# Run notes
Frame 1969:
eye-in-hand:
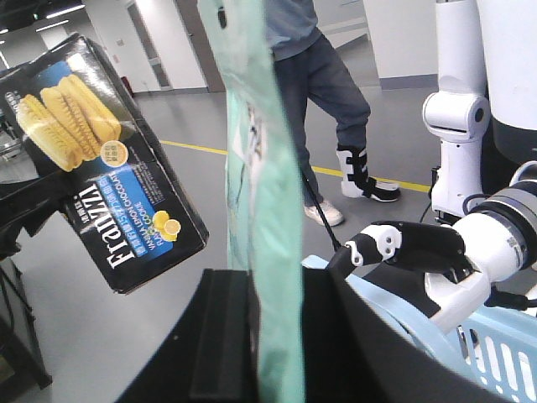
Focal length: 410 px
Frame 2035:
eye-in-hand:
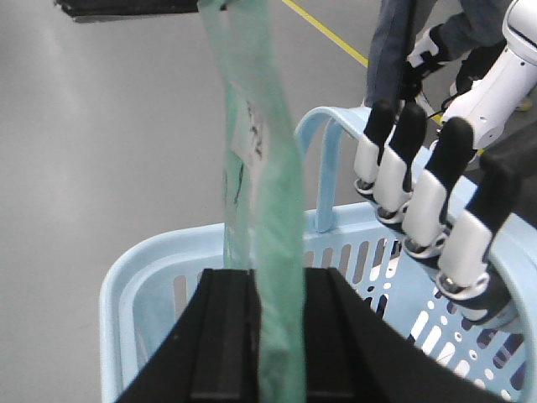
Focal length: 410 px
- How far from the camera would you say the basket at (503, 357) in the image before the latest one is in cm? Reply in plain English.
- Estimated at 37.7 centimetres.
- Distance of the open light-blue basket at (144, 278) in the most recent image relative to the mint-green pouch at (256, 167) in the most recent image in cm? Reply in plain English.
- Around 18.8 centimetres.
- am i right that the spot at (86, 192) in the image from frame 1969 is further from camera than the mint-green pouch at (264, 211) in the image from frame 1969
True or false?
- True.
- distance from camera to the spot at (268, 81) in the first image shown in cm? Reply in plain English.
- It's 8.0 centimetres away.
